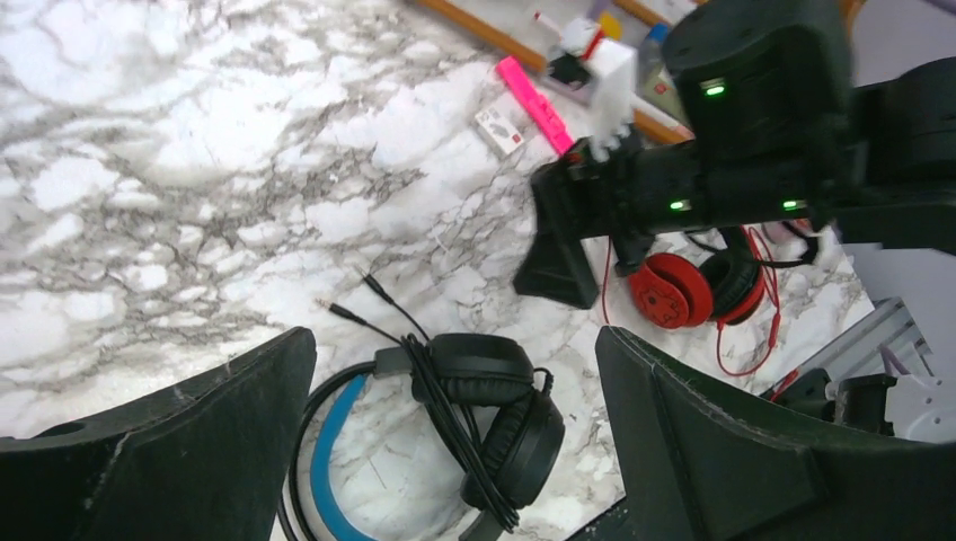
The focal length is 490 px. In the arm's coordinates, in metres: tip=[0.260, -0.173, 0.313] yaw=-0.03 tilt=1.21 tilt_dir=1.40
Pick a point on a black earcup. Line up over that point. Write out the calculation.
Black earcup: pixel (525, 433)
Spot straight below the gripper: (355, 396)
Gap right in the picture ≈ 0.117 m
Gap up in the picture ≈ -0.029 m
Picture right, in the arm's axes = (cos(yaw), sin(yaw)) = (cos(-0.03), sin(-0.03)) = (1.000, -0.030)
Picture up, in the arm's axes = (-sin(yaw), cos(yaw)) = (0.030, 1.000)
Move = gap right × picture right + gap up × picture up = 0.117 × (1.000, -0.030) + (-0.029) × (0.030, 1.000) = (0.116, -0.033) m
Target = tip + move = (0.260, -0.173) + (0.116, -0.033) = (0.376, -0.206) m
Length of the move = √(0.116² + (-0.033)²) = 0.121 m
Lined up to begin with (within 0.02 m)? 0.121 ≥ 0.02, so no
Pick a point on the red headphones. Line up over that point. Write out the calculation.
Red headphones: pixel (685, 295)
Spot straight below the gripper: (355, 396)
Gap right in the picture ≈ 0.310 m
Gap up in the picture ≈ 0.102 m
Picture right, in the arm's axes = (cos(yaw), sin(yaw)) = (cos(-0.03), sin(-0.03)) = (1.000, -0.030)
Picture up, in the arm's axes = (-sin(yaw), cos(yaw)) = (0.030, 1.000)
Move = gap right × picture right + gap up × picture up = 0.310 × (1.000, -0.030) + 0.102 × (0.030, 1.000) = (0.313, 0.093) m
Target = tip + move = (0.260, -0.173) + (0.313, 0.093) = (0.573, -0.080) m
Length of the move = √(0.313² + 0.093²) = 0.327 m
Lined up to begin with (within 0.02 m)? 0.327 ≥ 0.02, so no
